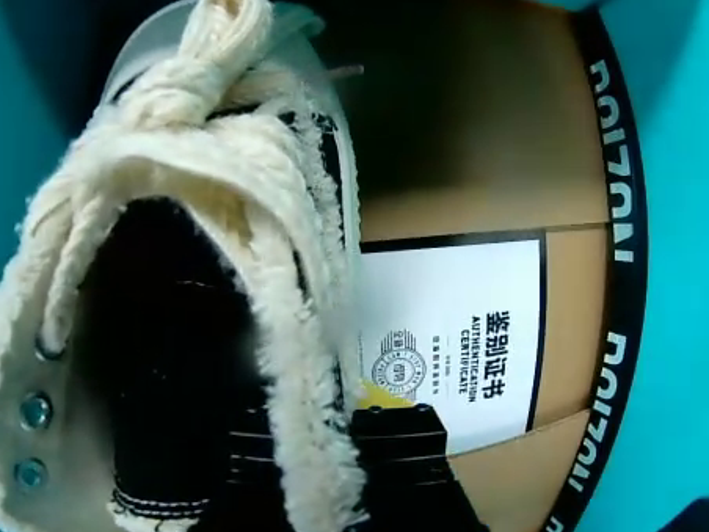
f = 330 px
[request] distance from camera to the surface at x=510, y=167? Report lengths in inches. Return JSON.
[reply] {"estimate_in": 5.6}
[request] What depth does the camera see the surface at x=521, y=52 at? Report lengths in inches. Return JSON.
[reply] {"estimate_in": 5.3}
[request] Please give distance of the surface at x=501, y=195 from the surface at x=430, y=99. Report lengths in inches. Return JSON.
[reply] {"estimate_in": 2.2}
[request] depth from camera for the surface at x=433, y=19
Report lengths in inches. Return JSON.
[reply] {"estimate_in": 5.2}
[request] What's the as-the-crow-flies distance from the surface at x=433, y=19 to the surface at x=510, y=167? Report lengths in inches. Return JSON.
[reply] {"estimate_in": 3.4}
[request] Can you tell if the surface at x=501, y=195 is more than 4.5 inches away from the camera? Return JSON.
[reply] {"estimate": true}
